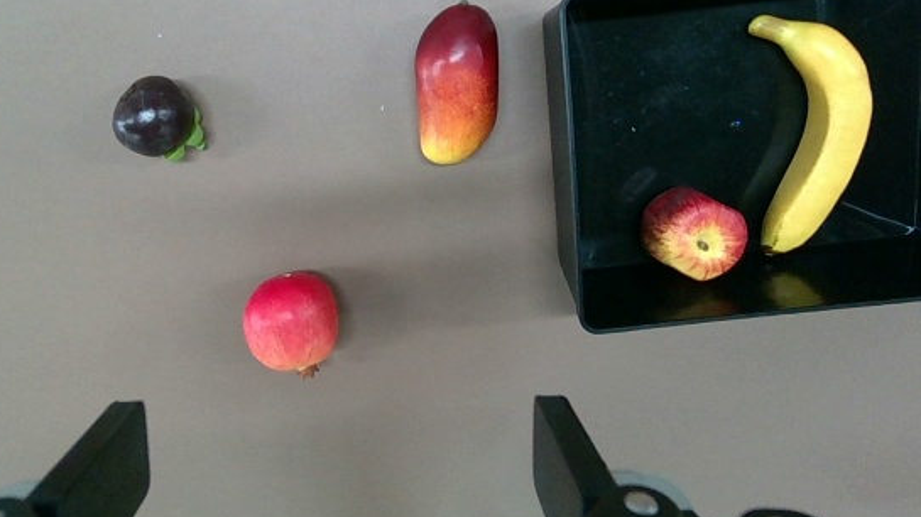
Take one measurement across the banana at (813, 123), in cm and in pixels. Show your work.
Actual span: about 15.9 cm
Opposite edges: (808, 23), (819, 225)
Span in pixels = sqrt((819 - 808)^2 + (225 - 23)^2) = 202 px
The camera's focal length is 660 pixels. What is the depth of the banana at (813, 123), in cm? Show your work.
Depth = focal length * actual span / span in pixels = 660 * 15.9 / 202 = 52.0 cm
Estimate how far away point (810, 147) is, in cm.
51.5
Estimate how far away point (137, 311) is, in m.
0.575
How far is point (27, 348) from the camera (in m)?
0.585
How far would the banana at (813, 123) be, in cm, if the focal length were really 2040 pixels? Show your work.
Depth = focal length * actual span / span in pixels = 2040 * 15.9 / 202 = 160.6 cm
